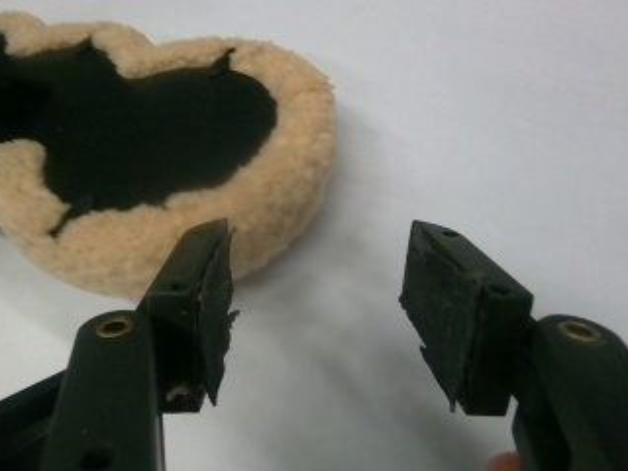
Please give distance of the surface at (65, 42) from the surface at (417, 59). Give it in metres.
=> They're about 0.180 metres apart.
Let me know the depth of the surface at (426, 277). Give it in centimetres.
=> That's 9.0 centimetres.
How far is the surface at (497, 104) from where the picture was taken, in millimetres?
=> About 197 millimetres from the camera.
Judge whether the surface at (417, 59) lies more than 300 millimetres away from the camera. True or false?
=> false
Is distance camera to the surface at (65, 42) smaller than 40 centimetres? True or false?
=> true
